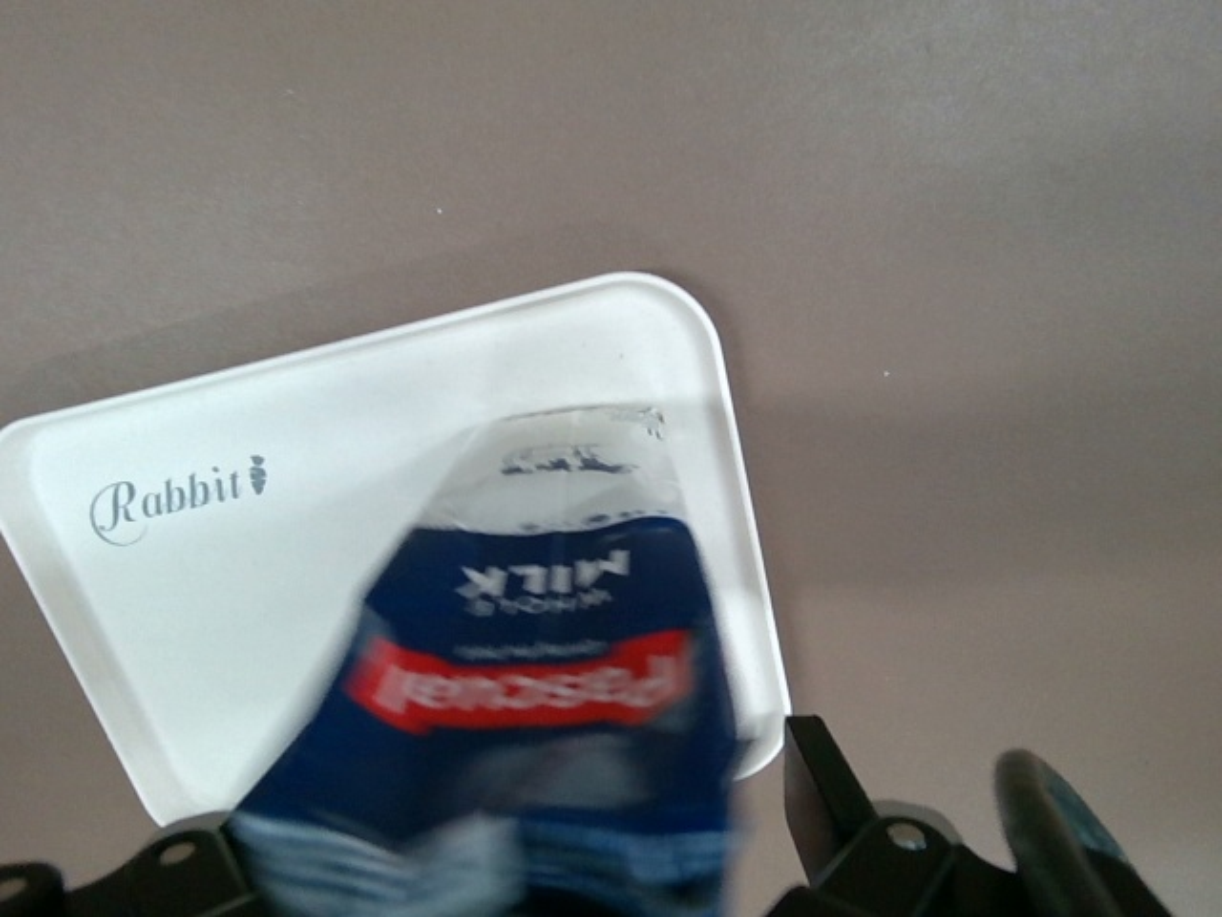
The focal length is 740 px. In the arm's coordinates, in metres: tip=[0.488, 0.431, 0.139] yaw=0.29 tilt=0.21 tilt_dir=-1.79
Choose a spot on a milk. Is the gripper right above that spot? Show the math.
Milk: at (545, 688)
Where the gripper would land: (620, 512)
Error right in the picture ≈ 0.000 m
Error up in the picture ≈ 0.023 m (as if seen from straight overhead; perspective puts the point's pixel below the landing spot)
Picture right, in the arm's axes = (cos(yaw), sin(yaw)) = (cos(0.29), sin(0.29)) = (0.958, 0.286)
Picture up, in the arm's axes = (-sin(yaw), cos(yaw)) = (-0.286, 0.958)
Move = error right × picture right + error up × picture up = 0.000 × (0.958, 0.286) + 0.023 × (-0.286, 0.958) = (-0.007, 0.022) m
Target = tip + move = (0.488, 0.431) + (-0.007, 0.022) = (0.481, 0.453) m
Length of the move = √((-0.007)² + 0.022²) = 0.023 m
Lined up (within 0.02 m)? 0.023 ≥ 0.02, so no
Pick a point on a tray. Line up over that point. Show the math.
Tray: at (230, 574)
Where the gripper would land: (620, 512)
Error right in the picture ≈ -0.161 m
Error up in the picture ≈ -0.027 m
Picture right, in the arm's axes = (cos(yaw), sin(yaw)) = (cos(0.29), sin(0.29)) = (0.958, 0.286)
Picture up, in the arm's axes = (-sin(yaw), cos(yaw)) = (-0.286, 0.958)
Move = error right × picture right + error up × picture up = -0.161 × (0.958, 0.286) + (-0.027) × (-0.286, 0.958) = (-0.147, -0.072) m
Target = tip + move = (0.488, 0.431) + (-0.147, -0.072) = (0.341, 0.359) m
Length of the move = √((-0.147)² + (-0.072)²) = 0.164 m
Lined up before the move (within 0.02 m)? 0.164 ≥ 0.02, so no
